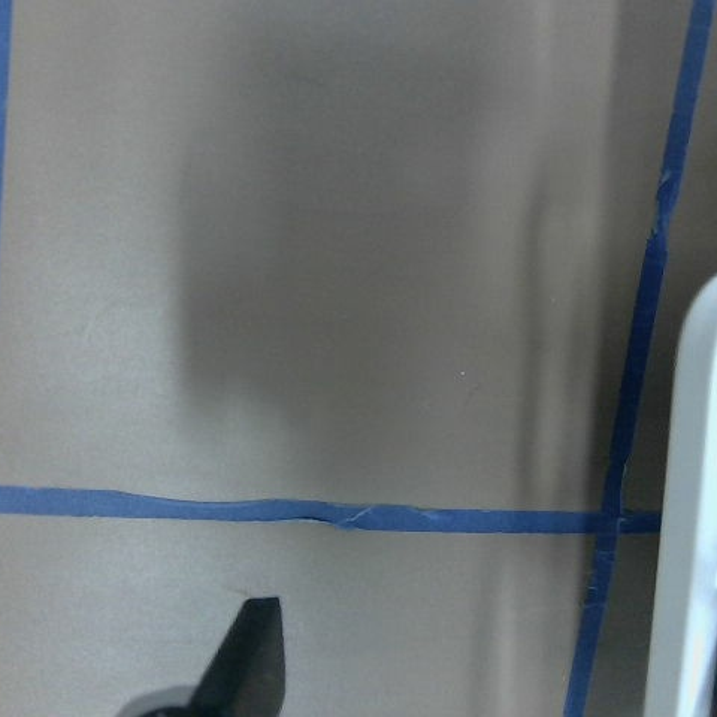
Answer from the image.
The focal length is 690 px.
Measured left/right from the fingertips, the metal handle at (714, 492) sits 2.0 in right.
